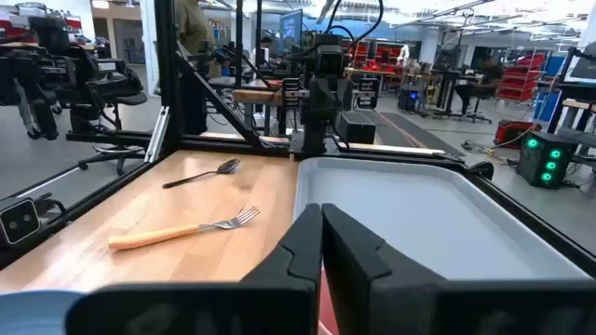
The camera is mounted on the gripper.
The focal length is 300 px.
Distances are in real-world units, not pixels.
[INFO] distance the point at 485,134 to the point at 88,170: 4787 mm
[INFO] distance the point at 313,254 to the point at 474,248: 455 mm
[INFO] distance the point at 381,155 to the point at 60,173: 2375 mm
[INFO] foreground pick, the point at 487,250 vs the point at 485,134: the point at 487,250
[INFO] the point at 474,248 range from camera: 436 mm
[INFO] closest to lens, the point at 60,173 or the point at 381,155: the point at 381,155
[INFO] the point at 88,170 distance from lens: 2383 mm
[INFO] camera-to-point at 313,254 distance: 70 mm
